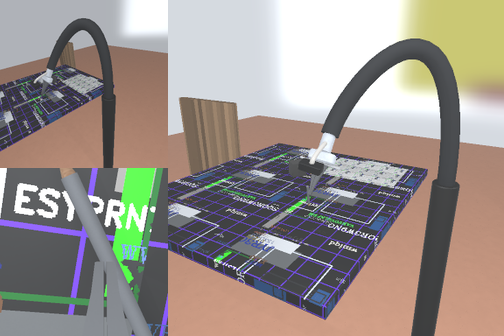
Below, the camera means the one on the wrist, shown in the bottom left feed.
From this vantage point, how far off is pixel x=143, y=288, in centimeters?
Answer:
Roughly 11.8cm.
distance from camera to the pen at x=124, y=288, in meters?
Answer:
Its depth is about 0.109m.
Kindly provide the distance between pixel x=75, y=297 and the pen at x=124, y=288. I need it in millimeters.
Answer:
Somewhere around 24mm.
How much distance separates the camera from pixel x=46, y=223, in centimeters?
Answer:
Estimated at 10.6cm.
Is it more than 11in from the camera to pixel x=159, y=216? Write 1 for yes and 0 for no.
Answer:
0
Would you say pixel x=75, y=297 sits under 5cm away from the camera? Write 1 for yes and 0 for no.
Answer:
0
